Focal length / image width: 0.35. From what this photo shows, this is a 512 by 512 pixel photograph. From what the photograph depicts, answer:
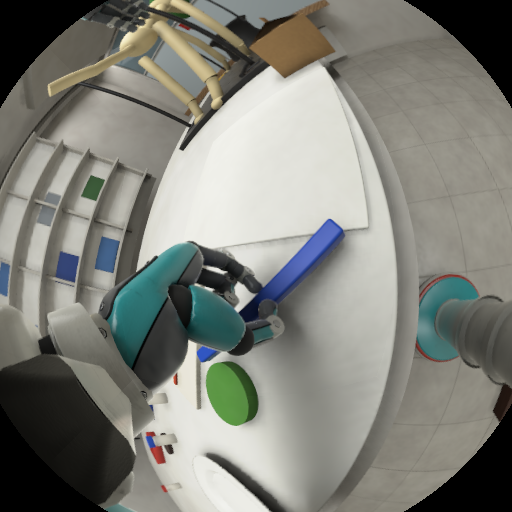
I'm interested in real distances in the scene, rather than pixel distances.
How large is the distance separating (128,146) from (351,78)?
293.0 centimetres

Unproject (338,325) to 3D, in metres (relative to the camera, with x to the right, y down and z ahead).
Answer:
(0.051, 0.043, 0.096)

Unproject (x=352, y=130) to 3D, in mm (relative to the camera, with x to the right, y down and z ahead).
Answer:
(84, -109, 111)

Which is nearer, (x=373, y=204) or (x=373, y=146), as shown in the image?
(x=373, y=204)

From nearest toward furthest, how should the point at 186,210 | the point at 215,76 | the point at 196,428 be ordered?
1. the point at 196,428
2. the point at 186,210
3. the point at 215,76

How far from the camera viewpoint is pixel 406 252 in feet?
0.380

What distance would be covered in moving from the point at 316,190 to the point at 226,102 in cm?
59.4

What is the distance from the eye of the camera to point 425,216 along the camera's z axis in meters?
0.612

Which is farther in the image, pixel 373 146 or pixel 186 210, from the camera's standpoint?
pixel 186 210

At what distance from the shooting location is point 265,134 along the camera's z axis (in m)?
0.200

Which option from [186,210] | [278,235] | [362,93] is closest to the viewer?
[278,235]

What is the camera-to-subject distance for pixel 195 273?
69 mm

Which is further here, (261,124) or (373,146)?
(261,124)

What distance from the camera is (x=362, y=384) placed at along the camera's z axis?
7.2cm

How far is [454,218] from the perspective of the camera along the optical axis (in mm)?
478

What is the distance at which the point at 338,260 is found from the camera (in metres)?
0.106

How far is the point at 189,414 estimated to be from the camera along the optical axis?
0.628 ft

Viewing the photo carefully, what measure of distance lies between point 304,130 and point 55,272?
1.769 metres

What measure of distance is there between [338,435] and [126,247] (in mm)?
1680

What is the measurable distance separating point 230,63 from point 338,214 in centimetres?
242.2

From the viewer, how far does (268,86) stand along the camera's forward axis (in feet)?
0.837

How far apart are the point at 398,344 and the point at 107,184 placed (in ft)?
6.077

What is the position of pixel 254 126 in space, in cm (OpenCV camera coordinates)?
(-0.2, -20.4, 23.0)
